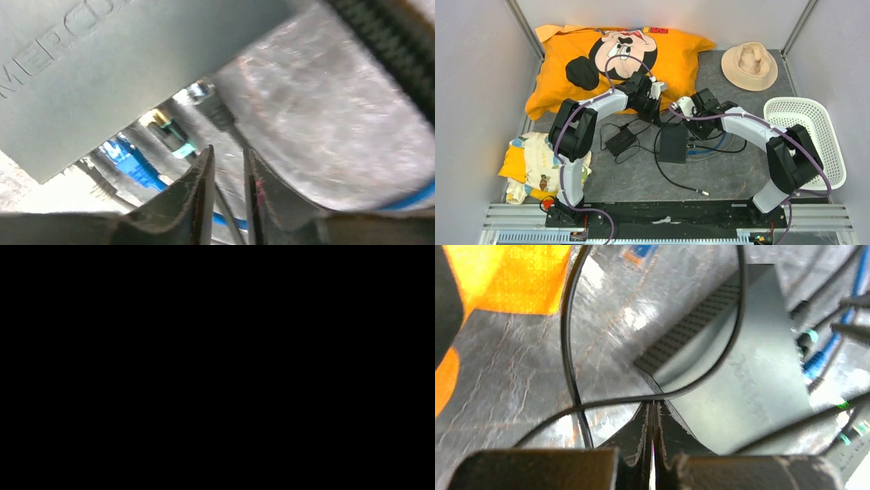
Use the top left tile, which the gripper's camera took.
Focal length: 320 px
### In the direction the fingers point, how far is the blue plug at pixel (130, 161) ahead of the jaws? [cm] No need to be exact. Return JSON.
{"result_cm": 1}

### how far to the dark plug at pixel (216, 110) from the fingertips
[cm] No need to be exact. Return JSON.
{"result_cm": 3}

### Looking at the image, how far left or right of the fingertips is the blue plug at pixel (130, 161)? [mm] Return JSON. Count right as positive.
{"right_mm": -55}

